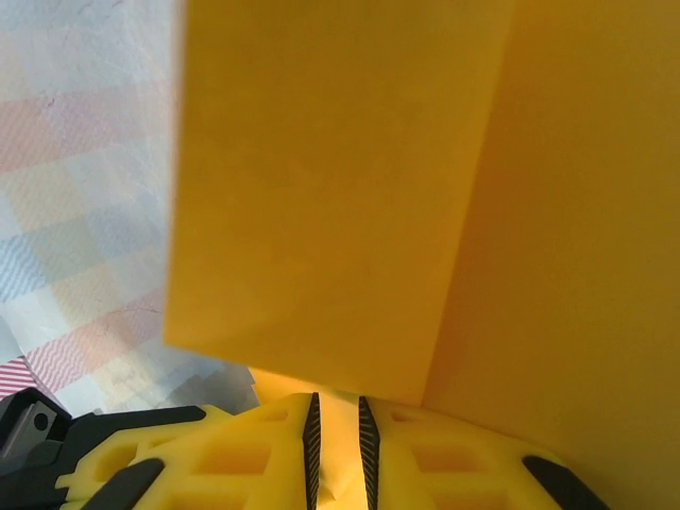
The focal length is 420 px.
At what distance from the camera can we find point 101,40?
103mm

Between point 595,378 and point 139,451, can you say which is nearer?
point 595,378

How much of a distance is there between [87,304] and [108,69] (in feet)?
0.517

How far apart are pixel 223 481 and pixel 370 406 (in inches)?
1.29

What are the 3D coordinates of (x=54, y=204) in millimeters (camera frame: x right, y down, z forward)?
(-127, -24, 188)

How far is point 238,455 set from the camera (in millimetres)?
70

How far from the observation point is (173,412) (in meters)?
0.130

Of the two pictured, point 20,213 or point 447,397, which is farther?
point 20,213

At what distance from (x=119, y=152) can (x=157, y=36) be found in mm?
46

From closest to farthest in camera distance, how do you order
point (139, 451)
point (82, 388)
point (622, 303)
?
point (622, 303) → point (139, 451) → point (82, 388)

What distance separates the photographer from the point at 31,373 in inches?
23.85

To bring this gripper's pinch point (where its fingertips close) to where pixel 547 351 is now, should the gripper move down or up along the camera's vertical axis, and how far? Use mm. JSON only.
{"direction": "up", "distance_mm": 22}

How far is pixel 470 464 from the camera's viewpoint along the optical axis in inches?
2.62

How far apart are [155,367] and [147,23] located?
0.148 metres

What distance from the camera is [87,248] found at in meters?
0.183

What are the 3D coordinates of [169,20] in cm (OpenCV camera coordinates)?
(-3.3, -4.8, 8.3)

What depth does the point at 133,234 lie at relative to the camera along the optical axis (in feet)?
0.465

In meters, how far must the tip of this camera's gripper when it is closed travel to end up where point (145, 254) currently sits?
0.090

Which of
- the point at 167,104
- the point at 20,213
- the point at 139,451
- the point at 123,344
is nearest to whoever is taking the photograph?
the point at 167,104

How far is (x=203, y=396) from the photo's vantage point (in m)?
0.163

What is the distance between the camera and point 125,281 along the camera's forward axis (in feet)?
0.547

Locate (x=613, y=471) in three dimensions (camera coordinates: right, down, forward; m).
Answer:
(0.040, 0.031, 0.060)

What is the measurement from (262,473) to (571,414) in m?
0.047

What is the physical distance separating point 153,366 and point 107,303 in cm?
3.8

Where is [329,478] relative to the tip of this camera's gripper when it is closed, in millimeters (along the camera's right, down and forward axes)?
(-3, 28, 25)

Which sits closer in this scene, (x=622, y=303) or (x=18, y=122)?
(x=622, y=303)

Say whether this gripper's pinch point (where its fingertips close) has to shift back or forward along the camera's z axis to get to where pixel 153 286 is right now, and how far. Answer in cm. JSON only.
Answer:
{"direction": "forward", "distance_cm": 5.6}
